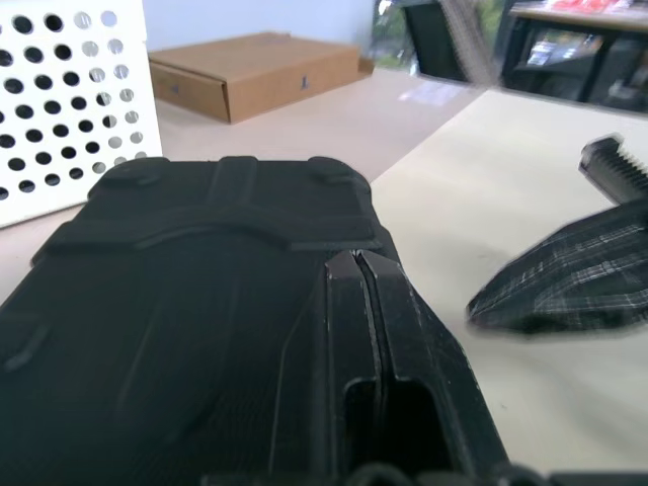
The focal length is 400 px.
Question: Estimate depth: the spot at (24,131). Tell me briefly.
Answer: I'd say 0.234 m.

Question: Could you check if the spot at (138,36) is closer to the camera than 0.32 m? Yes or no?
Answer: Yes.

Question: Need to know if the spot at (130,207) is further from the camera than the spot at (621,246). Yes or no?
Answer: Yes.

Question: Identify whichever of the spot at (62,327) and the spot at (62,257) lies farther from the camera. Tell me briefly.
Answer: the spot at (62,257)

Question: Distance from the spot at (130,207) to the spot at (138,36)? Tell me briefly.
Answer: About 0.155 m, straight-line.

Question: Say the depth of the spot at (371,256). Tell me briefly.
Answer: It's 0.087 m away.

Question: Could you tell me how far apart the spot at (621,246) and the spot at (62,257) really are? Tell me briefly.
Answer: 0.170 m

